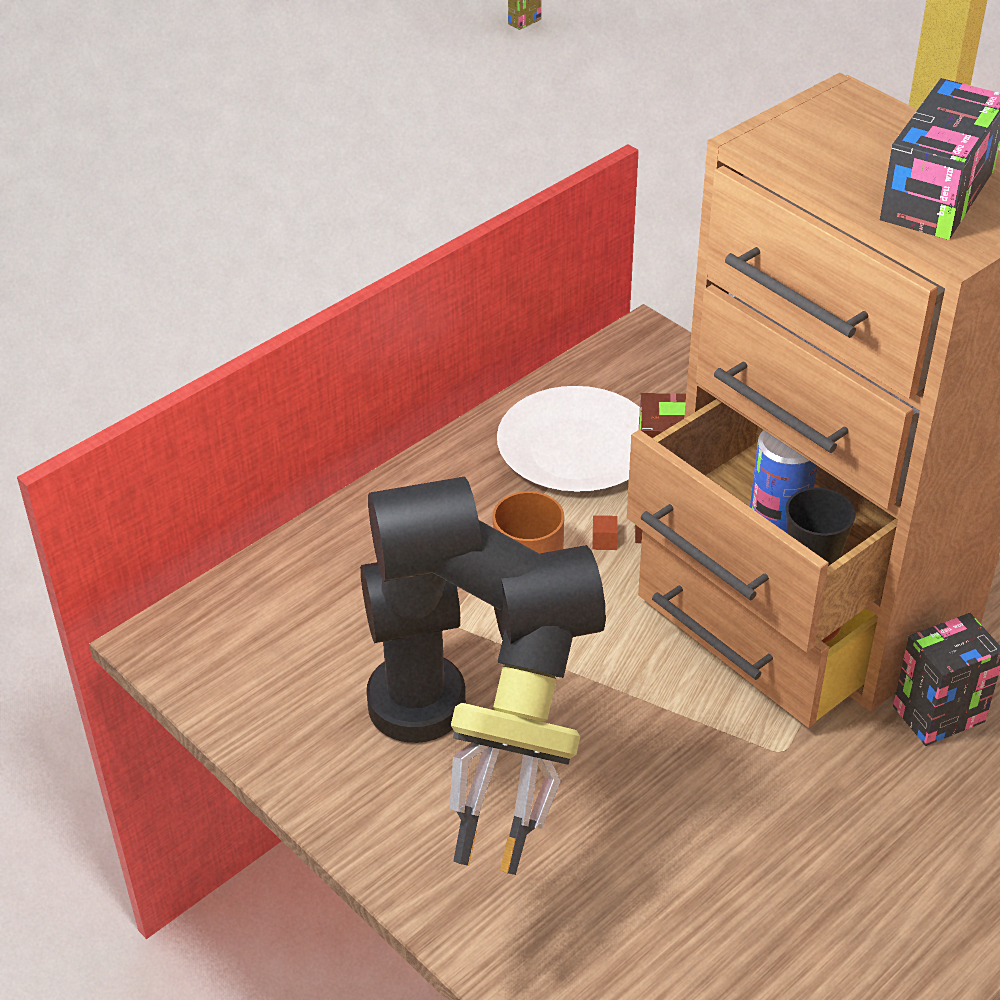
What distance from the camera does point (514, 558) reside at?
162.2cm

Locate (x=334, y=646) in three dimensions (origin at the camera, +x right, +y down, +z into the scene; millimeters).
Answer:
(-192, 170, 2046)

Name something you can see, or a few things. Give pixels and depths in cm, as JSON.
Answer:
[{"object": "plate", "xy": [570, 437], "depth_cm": 230.1}, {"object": "box", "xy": [942, 159], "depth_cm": 155.8}]

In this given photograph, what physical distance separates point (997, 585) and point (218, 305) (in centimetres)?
195.8

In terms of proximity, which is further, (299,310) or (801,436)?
(299,310)

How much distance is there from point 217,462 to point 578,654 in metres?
0.488

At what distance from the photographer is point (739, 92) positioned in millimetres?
4186

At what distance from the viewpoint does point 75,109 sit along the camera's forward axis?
4.155 meters

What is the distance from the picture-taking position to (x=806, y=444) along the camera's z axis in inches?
71.44

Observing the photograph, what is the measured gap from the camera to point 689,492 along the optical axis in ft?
6.056

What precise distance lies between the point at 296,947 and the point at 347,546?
0.677 m

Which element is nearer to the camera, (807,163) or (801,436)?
(807,163)

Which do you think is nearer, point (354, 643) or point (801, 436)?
point (801, 436)

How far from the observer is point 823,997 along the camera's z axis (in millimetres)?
1709

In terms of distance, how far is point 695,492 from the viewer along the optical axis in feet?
6.028

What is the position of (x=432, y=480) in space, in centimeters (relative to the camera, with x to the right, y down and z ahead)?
(-8.6, -2.5, 225.0)

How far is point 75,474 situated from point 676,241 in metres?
2.053

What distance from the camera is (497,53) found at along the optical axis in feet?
14.201
